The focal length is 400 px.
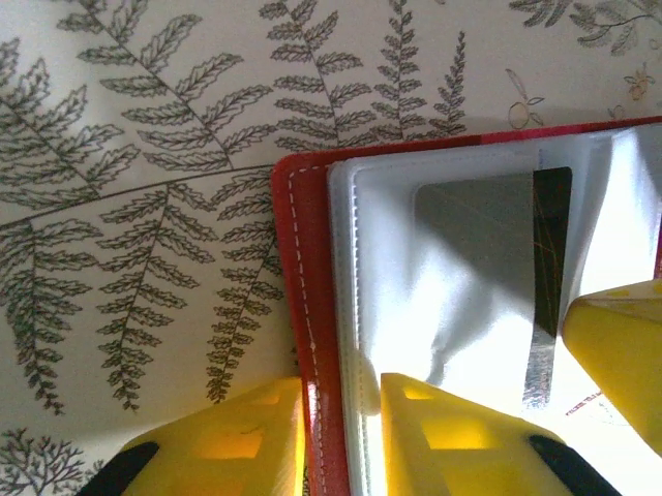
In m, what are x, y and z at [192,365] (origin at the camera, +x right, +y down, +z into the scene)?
(-0.030, 0.025, 0.085)

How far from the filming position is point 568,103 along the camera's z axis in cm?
12.8

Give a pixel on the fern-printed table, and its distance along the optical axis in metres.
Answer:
[133, 206], 0.075 metres

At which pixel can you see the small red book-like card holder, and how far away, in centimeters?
(298,258), 9.0 centimeters

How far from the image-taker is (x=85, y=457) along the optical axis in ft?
0.254

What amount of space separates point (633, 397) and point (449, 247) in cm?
6.1

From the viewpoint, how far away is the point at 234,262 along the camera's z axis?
8.5cm

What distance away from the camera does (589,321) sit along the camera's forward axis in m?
0.116

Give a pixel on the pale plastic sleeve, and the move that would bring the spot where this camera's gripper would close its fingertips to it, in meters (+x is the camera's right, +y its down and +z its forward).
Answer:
[455,341], offset (0.032, -0.009, 0.017)

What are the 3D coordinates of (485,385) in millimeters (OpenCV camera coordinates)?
(46, 42, 121)

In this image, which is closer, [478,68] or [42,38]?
[42,38]

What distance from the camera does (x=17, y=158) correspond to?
0.066 metres

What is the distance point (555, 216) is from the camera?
12.2cm

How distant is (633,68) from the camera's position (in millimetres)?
142

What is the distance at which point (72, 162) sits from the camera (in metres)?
0.069

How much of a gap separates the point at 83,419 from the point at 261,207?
0.054 metres

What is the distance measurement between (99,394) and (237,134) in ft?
0.188

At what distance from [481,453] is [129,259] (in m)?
0.069

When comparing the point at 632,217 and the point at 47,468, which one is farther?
the point at 632,217

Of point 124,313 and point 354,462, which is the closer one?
point 124,313
